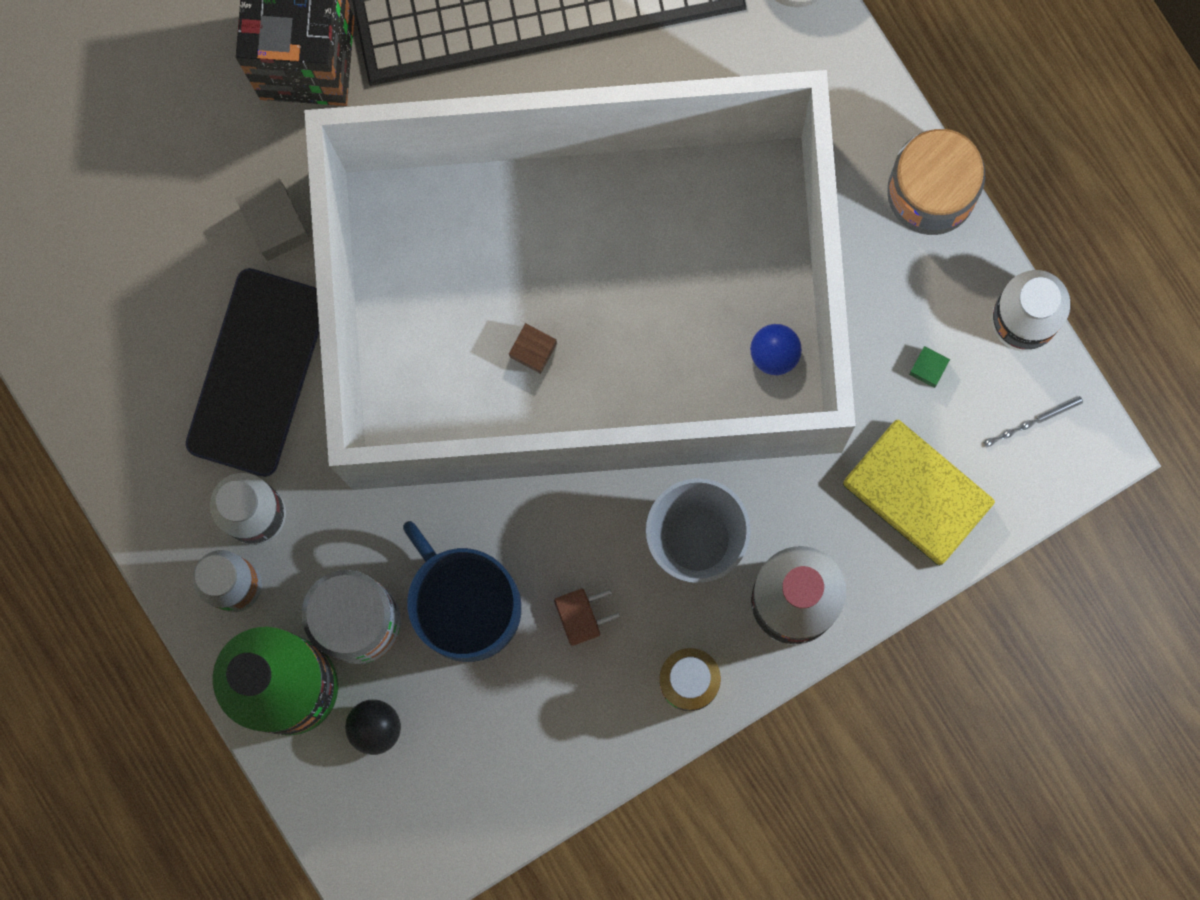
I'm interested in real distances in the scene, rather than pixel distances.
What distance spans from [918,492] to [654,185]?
0.32m

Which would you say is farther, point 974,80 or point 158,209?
point 974,80

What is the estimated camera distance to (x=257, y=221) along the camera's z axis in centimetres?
299.9

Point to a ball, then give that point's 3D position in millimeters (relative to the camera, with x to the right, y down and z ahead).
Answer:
(776, 349), at (135, -77, 2988)

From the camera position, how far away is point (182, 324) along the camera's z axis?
3040 mm

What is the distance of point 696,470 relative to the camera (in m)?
3.02

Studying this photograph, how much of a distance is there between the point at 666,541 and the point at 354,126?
1.376 feet

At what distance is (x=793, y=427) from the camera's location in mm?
2804

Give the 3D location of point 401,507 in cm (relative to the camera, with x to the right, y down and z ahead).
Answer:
(-15.4, 4.5, 302.5)

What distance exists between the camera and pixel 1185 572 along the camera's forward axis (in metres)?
3.64

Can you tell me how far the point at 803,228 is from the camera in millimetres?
3036

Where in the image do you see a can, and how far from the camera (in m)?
(351, 617), 2.896 m

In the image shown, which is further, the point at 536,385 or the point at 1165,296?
the point at 1165,296

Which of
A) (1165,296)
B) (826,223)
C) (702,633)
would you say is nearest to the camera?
(826,223)

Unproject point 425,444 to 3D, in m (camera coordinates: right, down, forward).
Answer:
(-0.126, -0.004, 2.808)

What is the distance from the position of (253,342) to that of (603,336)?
27.2 centimetres

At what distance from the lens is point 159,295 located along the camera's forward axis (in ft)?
9.98

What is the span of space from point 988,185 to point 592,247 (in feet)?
2.45

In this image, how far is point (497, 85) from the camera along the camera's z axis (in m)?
3.05
